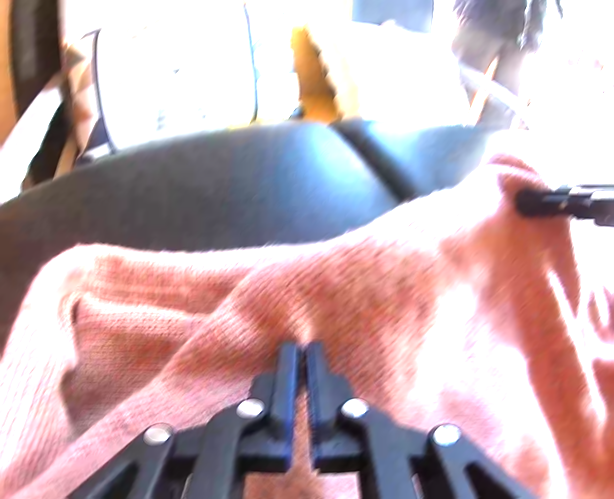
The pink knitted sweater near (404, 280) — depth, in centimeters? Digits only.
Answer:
12.2
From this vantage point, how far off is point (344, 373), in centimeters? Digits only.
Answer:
10.6
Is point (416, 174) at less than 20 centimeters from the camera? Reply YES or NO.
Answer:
NO
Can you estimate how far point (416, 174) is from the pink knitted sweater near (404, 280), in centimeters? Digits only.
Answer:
15.1
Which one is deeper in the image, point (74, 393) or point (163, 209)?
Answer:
point (163, 209)
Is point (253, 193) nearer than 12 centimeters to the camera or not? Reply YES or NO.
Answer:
NO
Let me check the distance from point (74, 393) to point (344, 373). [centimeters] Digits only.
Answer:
12.3
